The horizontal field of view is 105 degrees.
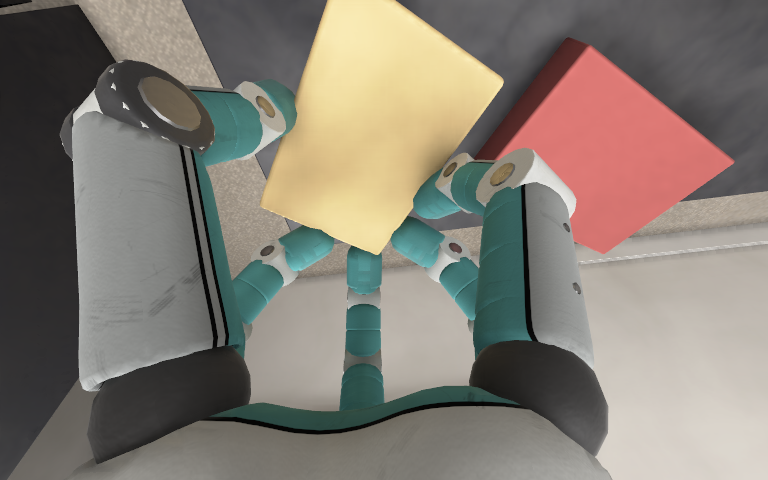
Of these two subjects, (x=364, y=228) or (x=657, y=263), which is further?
(x=657, y=263)

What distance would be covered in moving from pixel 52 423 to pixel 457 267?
1424mm

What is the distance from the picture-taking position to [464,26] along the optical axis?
195 millimetres

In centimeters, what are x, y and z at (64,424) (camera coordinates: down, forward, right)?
(56.4, 90.2, -97.7)

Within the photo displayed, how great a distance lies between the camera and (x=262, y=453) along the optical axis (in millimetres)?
35

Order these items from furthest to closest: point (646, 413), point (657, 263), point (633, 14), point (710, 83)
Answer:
point (657, 263) → point (646, 413) → point (710, 83) → point (633, 14)

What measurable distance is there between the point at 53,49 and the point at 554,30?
0.83 metres

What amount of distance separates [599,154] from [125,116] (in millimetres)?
282

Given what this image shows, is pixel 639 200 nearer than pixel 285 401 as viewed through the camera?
Yes

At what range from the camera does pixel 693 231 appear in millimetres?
1094

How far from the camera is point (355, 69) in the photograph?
0.312ft

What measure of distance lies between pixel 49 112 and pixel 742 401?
1.61 meters

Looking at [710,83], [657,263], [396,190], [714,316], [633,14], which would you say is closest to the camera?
[396,190]

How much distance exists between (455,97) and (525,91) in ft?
0.53

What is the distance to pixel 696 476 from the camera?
2.086ft

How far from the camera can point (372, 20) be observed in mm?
87

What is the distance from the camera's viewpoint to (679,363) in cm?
79.7

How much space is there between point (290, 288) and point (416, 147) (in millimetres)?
1155

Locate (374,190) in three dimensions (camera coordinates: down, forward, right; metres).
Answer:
(-0.021, 0.123, -0.004)

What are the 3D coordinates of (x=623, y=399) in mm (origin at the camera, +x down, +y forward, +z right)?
(408, 755, 613)

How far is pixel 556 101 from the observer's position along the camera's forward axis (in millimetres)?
201

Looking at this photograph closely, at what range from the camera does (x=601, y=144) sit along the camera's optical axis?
224mm

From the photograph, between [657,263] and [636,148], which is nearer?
[636,148]
